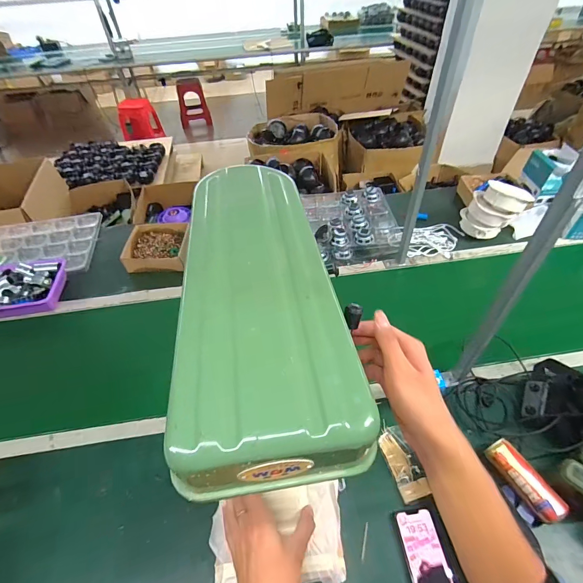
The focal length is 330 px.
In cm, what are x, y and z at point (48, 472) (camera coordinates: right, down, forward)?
(-53.3, 39.7, 73.3)

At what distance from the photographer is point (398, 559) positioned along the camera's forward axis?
0.60m

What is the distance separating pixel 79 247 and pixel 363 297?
1.05 m

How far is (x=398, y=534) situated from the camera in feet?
2.06

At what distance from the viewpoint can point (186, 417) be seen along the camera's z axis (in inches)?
8.31

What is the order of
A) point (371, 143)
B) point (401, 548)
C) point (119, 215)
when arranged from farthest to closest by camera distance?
1. point (371, 143)
2. point (119, 215)
3. point (401, 548)

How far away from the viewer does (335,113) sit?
258.3cm

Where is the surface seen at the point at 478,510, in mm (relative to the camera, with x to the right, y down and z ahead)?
(162, 190, 290)

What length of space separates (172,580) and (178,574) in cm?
1.2

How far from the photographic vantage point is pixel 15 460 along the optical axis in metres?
0.74

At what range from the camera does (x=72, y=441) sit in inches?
31.71

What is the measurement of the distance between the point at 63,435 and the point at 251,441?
0.83 meters

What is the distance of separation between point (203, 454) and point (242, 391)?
0.04 metres

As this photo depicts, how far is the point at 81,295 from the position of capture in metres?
1.06

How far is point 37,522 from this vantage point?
2.241ft

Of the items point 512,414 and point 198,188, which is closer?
point 198,188

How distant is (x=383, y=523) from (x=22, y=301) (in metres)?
1.13

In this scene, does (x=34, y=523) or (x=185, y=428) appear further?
(x=34, y=523)

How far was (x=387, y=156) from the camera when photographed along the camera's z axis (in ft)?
7.10

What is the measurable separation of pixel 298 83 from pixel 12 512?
9.242ft

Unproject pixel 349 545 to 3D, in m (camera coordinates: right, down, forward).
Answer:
(0.110, 0.479, 0.632)

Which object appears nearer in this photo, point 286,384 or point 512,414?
point 286,384

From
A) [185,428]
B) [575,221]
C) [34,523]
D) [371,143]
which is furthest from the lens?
[371,143]
